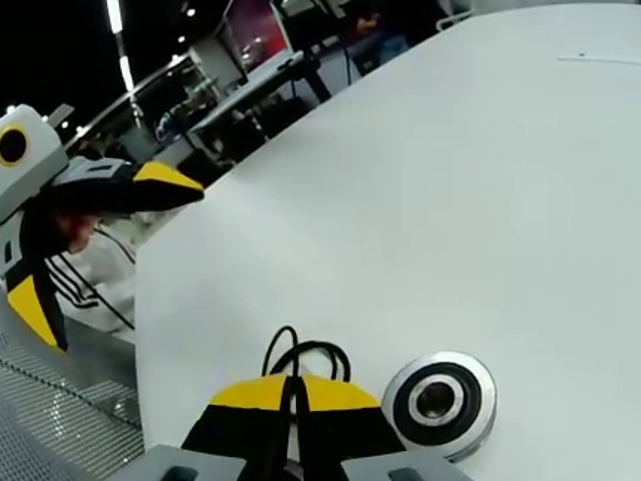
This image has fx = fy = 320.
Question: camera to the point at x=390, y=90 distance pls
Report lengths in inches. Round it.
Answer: 18

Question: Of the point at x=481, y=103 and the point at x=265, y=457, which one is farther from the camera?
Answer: point at x=481, y=103

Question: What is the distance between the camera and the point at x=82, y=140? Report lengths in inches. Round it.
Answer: 137

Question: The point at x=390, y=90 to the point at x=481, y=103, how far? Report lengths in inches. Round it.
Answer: 9

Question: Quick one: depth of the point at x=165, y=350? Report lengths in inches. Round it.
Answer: 9

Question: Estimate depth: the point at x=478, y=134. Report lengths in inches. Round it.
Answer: 10

